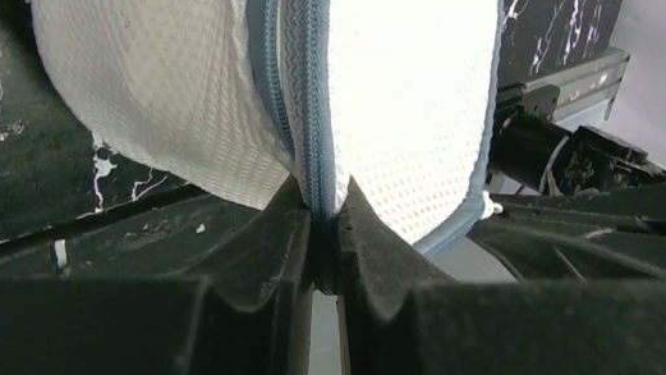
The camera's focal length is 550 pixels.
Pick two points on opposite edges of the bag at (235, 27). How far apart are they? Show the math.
Physical size ~ 16.7 cm
Edges: (35, 27), (499, 27)
Size in pixels = 499 - 35 = 464 px
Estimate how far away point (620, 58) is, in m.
0.687
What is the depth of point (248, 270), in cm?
8.1
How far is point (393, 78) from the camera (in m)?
0.167
